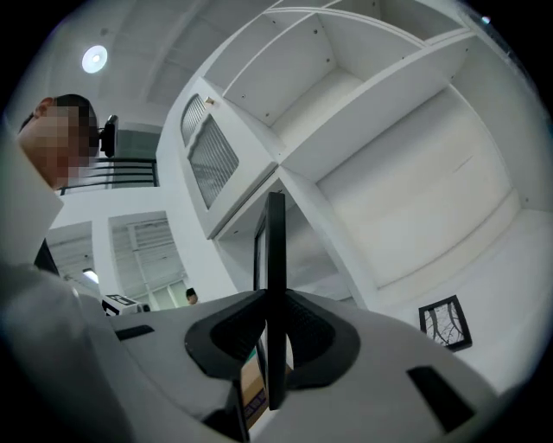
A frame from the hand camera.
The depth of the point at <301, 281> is 0.393 meters.
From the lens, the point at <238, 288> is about 0.335 meters away.
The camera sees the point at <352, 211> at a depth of 0.390 meters.
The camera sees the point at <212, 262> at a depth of 0.892 meters.
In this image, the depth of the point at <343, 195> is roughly 0.396 meters.
